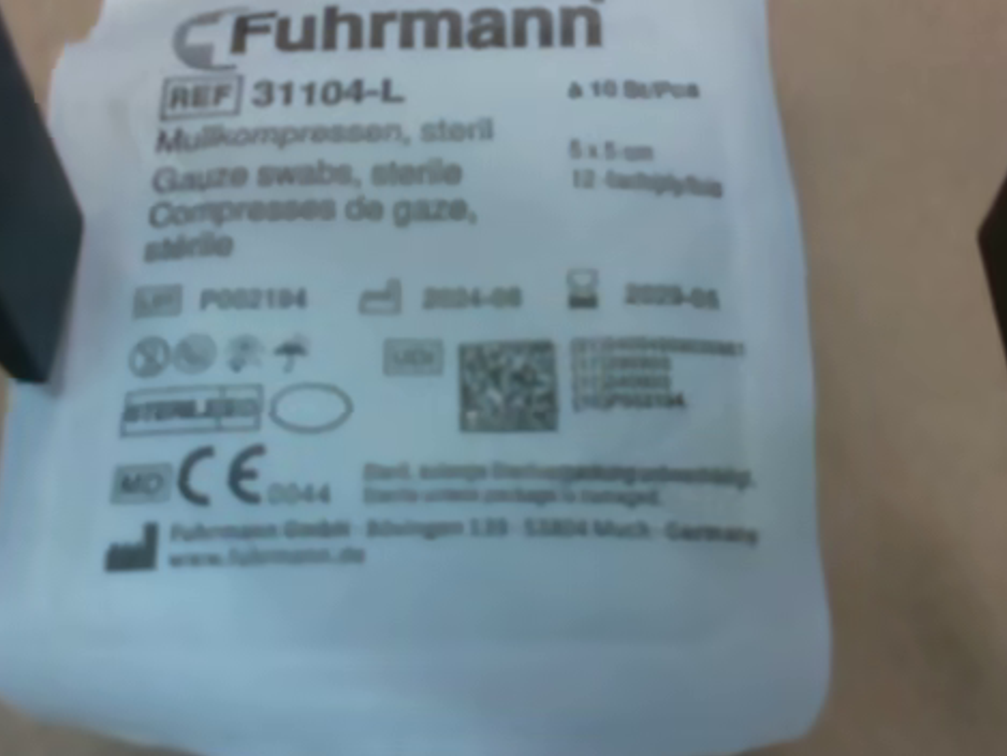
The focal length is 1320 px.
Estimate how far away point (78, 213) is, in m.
0.123
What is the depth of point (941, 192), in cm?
15.8
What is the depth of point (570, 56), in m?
0.129
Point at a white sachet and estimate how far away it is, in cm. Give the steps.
Location: (406, 323)
Edge pixels: (61, 358), (807, 309)
Size in the image = √((807 − 61)² + (358 − 309)²) = 748 px
Real size ≈ 6.8 cm
Depth = focal length × real size / size in the image = 1320 × 6.8 / 748 = 12.0 cm
